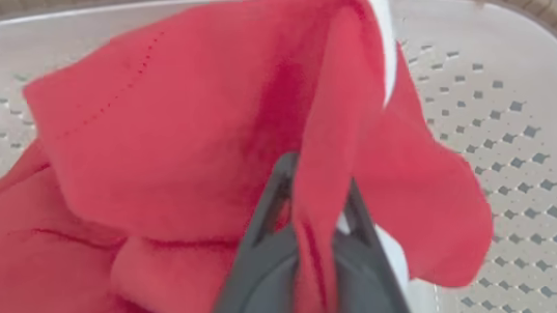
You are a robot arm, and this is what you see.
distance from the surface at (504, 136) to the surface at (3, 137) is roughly 22.7 cm
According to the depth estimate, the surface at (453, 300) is 27.4 cm from the camera.
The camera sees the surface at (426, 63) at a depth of 23.6 cm.
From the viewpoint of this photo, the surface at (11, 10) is 16.7 cm away.
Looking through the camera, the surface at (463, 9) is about 19.6 cm away.
